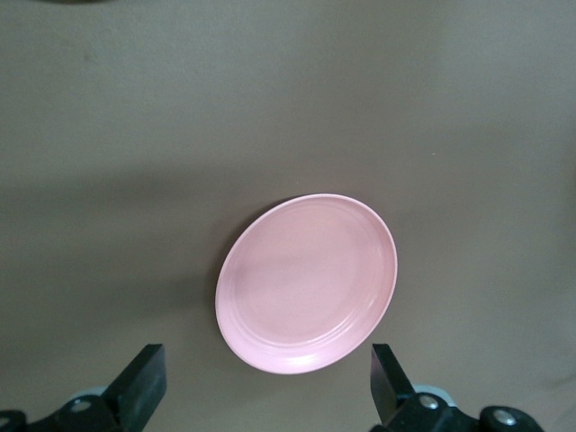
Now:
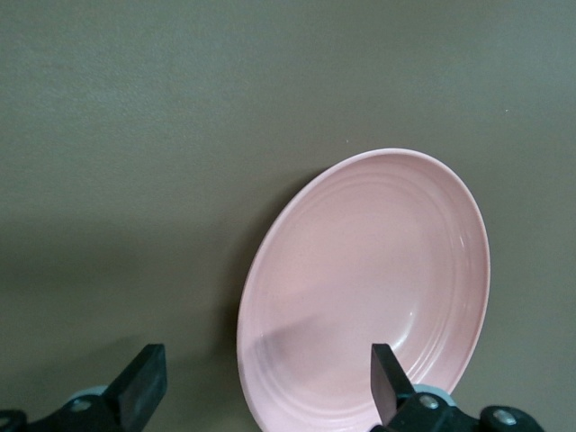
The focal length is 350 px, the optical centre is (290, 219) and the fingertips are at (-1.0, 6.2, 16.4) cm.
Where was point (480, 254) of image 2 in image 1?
[390, 266]
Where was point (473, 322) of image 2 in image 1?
[382, 305]
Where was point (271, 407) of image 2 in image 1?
[238, 336]
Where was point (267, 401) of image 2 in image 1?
[236, 333]
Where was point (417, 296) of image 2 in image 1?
[344, 282]
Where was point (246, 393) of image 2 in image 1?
[221, 328]
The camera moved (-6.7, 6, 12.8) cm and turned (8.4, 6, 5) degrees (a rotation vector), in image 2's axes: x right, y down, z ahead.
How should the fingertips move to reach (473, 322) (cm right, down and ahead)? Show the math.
Same point in image 1: (382, 305)
Lens distortion: small
Without the rotation = (382, 305) rotated by (-8.4, -6, -5) degrees = (357, 352)
Shift in x = 357 − 473 = -116 px
Pixels from centre = 357 − 290 = 67 px
Depth = (focal length × move right − pixels from centre × move ahead) ÷ shift = (350 × (-6.7) − 67 × 12.8) ÷ (-116) = (-2345 − 857.6) ÷ (-116) = -3202.6 ÷ (-116) = 27.6 cm
Right of the camera ≈ 14.6 cm
Down from the camera ≈ 8.2 cm
Offset = (right, down, depth) − fingertips = (14.6, 8.2, 27.6) − (-1.0, 6.2, 16.4) = (15.6, 2.0, 11.2) cm
Between the fingers? no
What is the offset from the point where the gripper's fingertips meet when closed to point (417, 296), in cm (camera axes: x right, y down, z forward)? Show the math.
Same point in image 1: (344, 282)
Lens distortion: small
Without the rotation = (344, 282) rotated by (-8.4, -6, -5) degrees = (316, 332)
Shift in x = 316 − 417 = -101 px
Pixels from centre = 316 − 290 = 26 px
Depth = (focal length × move right − pixels from centre × move ahead) ÷ shift = (350 × (-6.7) − 26 × 12.8) ÷ (-101) = (-2345 − 332.8) ÷ (-101) = -2677.8 ÷ (-101) = 26.5 cm
Right of the camera = (x − centre x) × depth ÷ focal length = (417 − 290) × 26.5 ÷ 350 = 9.6 cm
Down from the camera = (y − centre y) × depth ÷ focal length = (296 − 219) × 26.5 ÷ 350 = 5.8 cm
Offset = (right, down, depth) − fingertips = (9.6, 5.8, 26.5) − (-1.0, 6.2, 16.4) = (10.6, -0.4, 10.1) cm
Between the fingers? no
